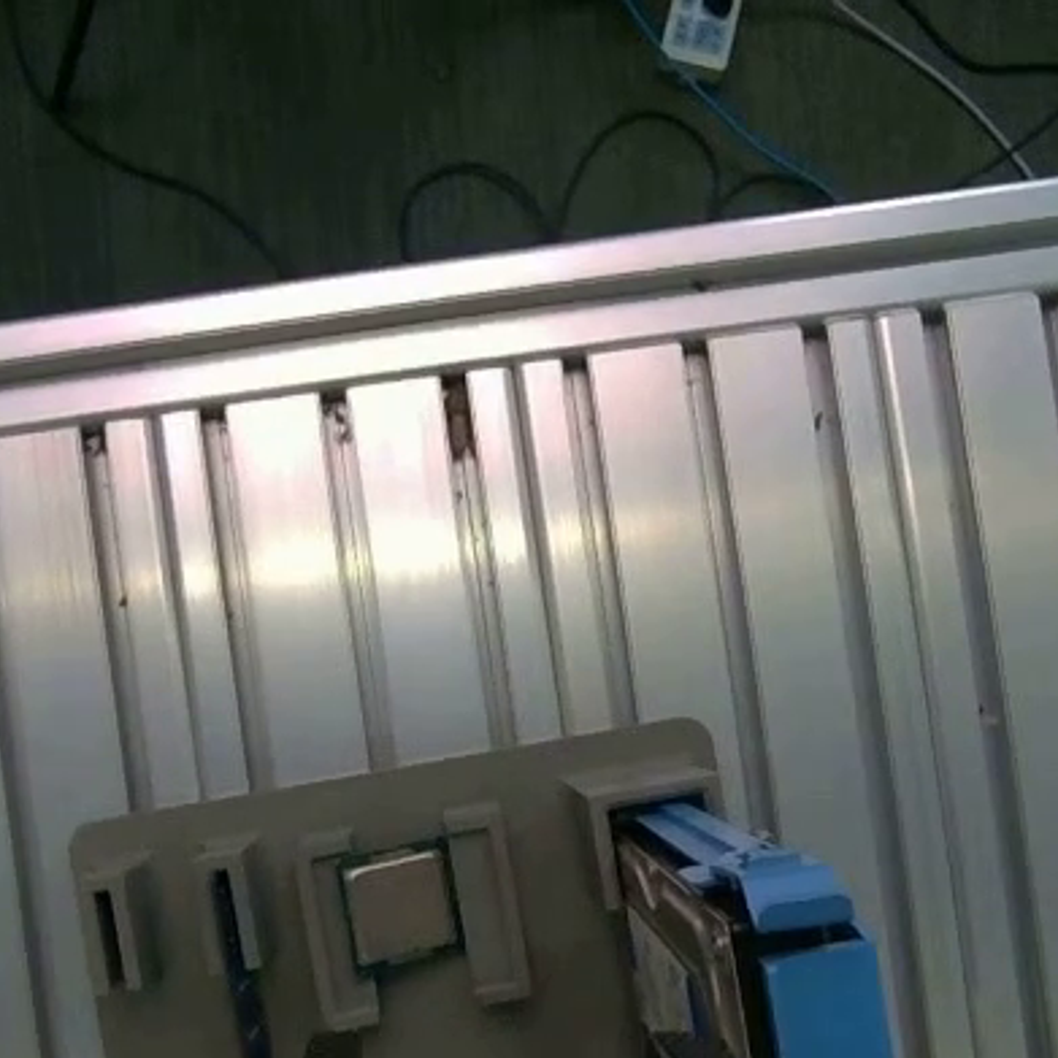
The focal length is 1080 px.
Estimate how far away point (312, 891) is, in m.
0.329
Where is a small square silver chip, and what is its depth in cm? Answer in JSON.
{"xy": [396, 907], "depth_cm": 33.0}
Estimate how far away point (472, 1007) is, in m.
0.338
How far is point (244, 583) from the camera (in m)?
0.352
